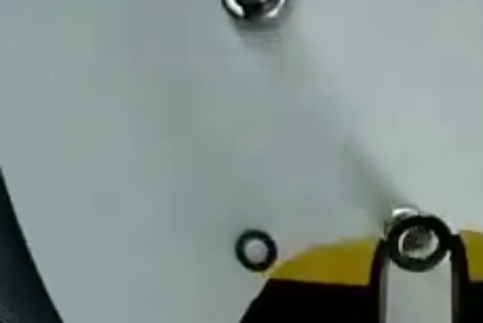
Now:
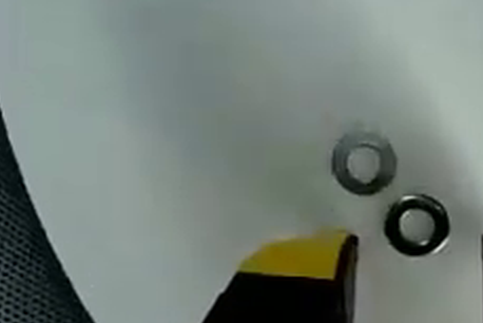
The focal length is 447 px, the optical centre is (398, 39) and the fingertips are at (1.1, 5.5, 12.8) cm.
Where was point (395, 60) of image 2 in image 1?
[276, 183]
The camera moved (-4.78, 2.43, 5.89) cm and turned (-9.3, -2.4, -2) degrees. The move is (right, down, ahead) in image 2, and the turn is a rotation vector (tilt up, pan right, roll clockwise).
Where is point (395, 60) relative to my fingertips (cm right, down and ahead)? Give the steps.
Match in image 1: (276, 183)
Lens distortion: too large to triangulate
Estimated depth ≈ 13.9 cm
Right of the camera = (x - centre x) * depth / focal length = (395 - 398) * 13.9 / 447 = -0.1 cm
Down from the camera = (y - centre y) * depth / focal length = (60 - 39) * 13.9 / 447 = 0.7 cm
Offset = (right, down, depth) - fingertips = (-0.1, 0.7, 13.9) - (1.1, 5.5, 12.8) = (-1.2, -4.8, 1.1) cm
Between the fingers? no
